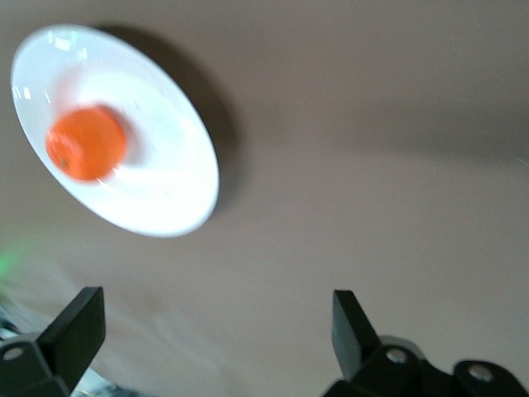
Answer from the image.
1. What side-to-side motion aligns the claw with the orange seen at (87, 143)? Don't use digits.
left: fourteen centimetres
2. What's the left-right separation from the fingertips to the plate seen at (164, 182)? Don't use digits.
left: eight centimetres
3. Homework: in the wrist camera image, how far above or below the gripper axis is the orange seen at (87, 143)? Don't use digits.
up: five centimetres
4. Along the direction of approach, how far does the plate seen at (164, 182) lie ahead of the tips? Don't use digits.
twenty-five centimetres
